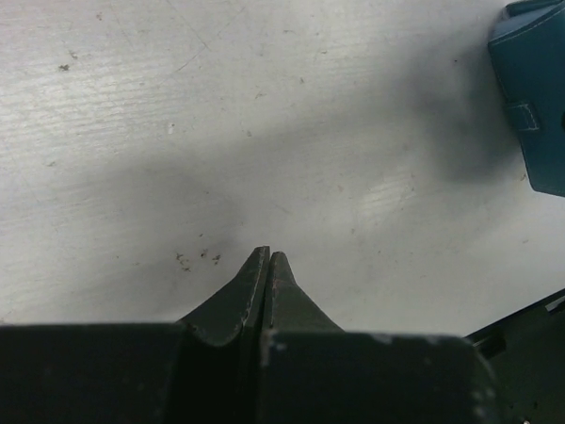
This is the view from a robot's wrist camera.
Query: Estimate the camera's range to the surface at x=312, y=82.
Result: 0.196 meters
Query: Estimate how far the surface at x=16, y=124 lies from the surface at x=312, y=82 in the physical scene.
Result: 0.137 meters
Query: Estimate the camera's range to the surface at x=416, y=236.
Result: 0.239 meters
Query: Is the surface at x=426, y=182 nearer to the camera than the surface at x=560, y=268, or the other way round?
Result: The surface at x=426, y=182
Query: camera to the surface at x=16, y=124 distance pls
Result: 0.150 meters
